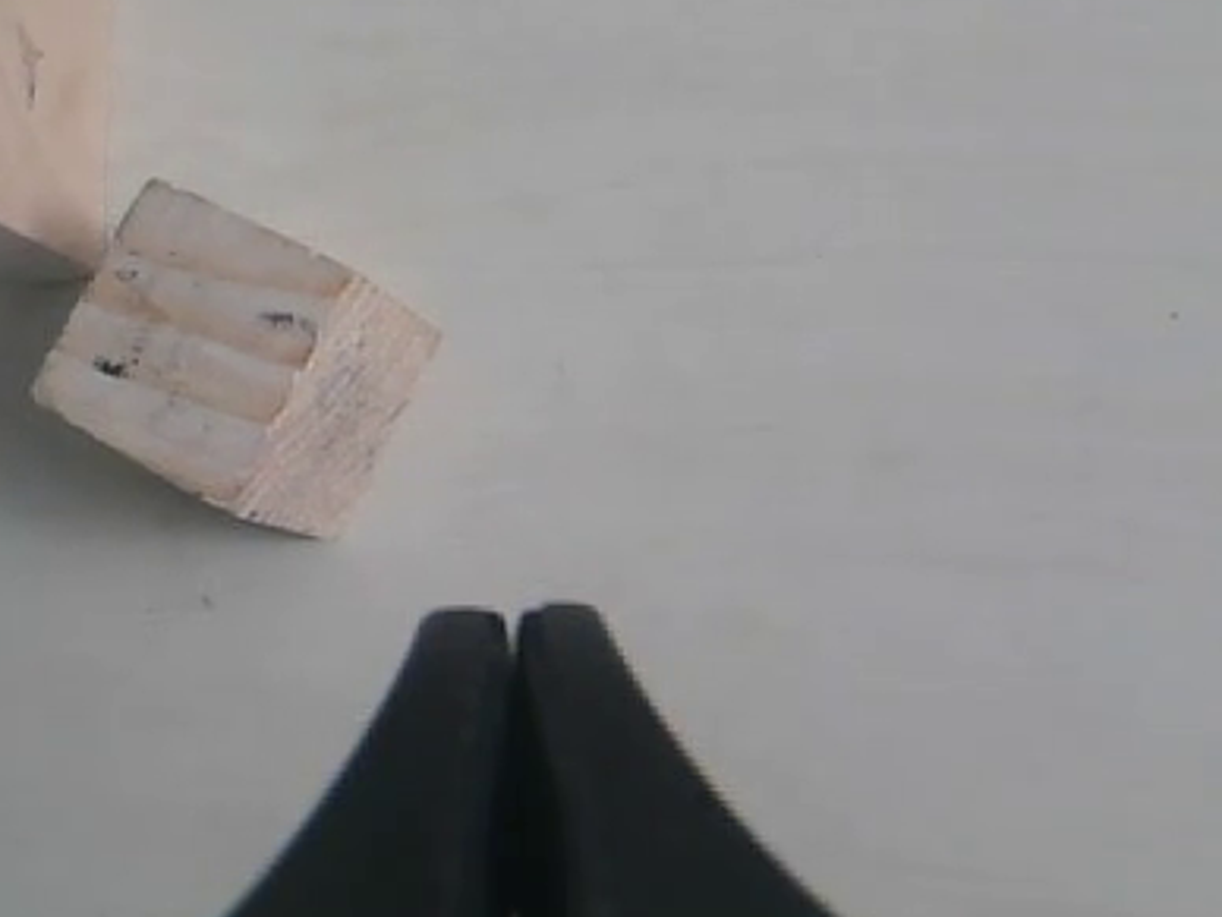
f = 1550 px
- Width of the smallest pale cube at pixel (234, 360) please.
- ~2.6 inches
